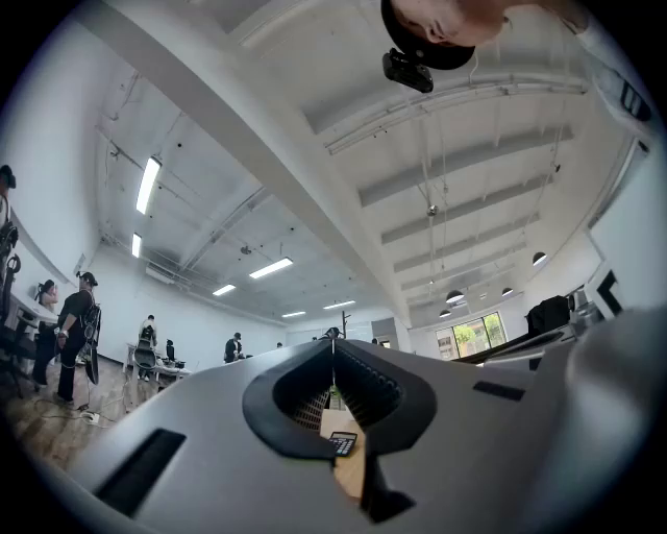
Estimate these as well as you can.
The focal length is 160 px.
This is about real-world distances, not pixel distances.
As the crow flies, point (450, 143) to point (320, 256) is 3.8 metres.
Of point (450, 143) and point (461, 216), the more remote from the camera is point (461, 216).
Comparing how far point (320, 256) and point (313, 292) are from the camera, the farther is point (313, 292).
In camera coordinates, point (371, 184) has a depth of 2.6 metres.
